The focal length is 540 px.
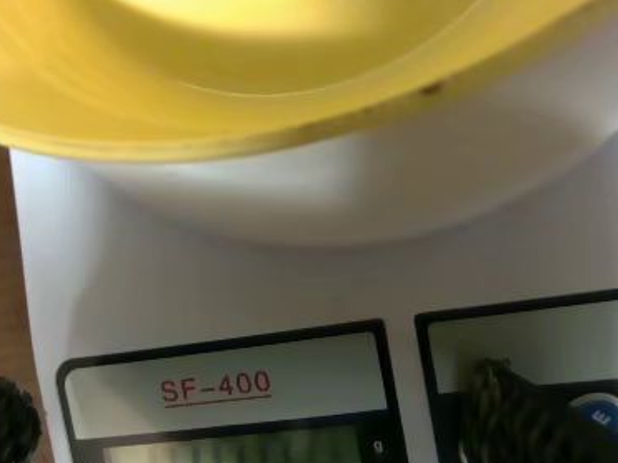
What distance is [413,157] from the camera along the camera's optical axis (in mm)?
94

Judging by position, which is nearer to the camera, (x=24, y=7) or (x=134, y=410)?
(x=24, y=7)

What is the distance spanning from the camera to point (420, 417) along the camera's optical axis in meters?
0.10

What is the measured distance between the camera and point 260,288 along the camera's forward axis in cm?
10.4

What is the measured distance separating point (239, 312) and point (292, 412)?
0.071ft

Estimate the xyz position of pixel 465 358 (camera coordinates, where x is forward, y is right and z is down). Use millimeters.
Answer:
(101, 28, 23)

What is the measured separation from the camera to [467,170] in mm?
95

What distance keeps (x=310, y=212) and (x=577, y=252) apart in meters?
0.05

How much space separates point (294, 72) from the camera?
90 mm

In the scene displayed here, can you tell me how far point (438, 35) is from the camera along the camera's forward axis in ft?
0.28

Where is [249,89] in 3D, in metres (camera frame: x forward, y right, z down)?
(0.090, -0.010, -0.024)

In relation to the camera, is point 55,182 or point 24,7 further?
point 55,182

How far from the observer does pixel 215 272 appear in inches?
4.11

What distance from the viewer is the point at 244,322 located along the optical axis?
10.4 cm

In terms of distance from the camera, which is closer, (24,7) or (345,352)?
(24,7)

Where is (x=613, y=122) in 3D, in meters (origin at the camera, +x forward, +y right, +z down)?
(0.096, 0.051, -0.018)

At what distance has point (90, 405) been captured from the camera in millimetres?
109

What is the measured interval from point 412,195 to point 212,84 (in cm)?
3.9

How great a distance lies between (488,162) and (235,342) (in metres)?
0.06

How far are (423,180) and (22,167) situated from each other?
8.3cm

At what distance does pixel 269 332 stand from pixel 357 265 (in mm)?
21
